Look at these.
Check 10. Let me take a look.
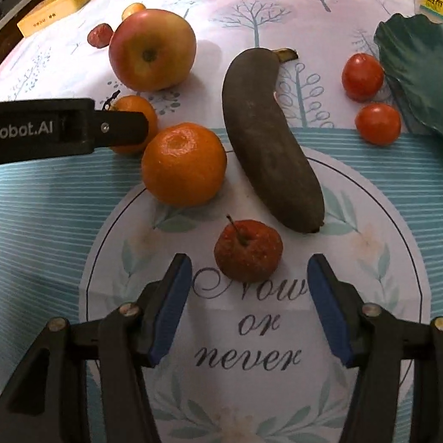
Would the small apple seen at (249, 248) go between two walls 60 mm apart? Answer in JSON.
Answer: {"value": true}
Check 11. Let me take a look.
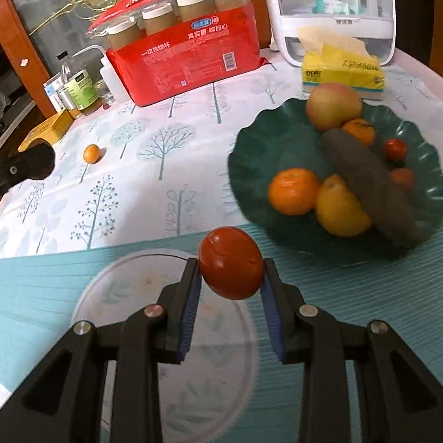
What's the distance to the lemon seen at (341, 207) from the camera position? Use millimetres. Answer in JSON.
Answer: {"value_mm": 170}
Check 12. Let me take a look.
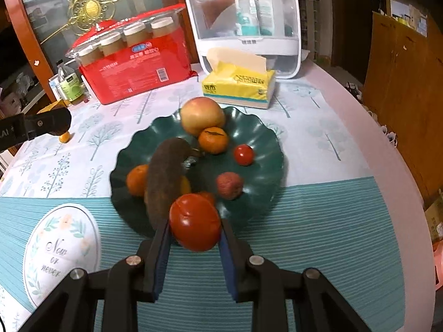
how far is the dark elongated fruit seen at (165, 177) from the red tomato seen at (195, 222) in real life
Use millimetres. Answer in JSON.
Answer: {"value_mm": 74}
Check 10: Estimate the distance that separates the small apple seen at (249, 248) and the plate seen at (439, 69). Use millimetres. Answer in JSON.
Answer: {"value_mm": 253}
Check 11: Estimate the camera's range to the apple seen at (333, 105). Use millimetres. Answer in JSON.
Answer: {"value_mm": 232}
